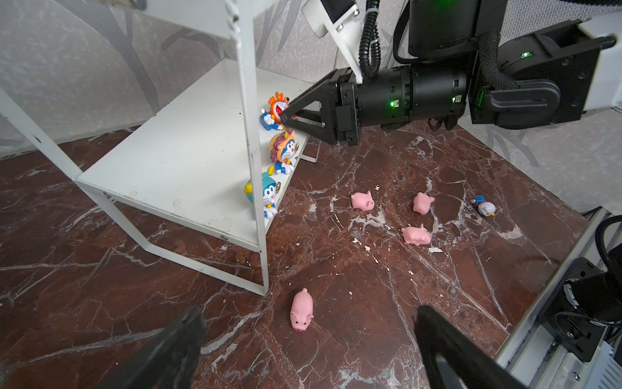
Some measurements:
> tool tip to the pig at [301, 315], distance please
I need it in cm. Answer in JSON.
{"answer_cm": 23.4}
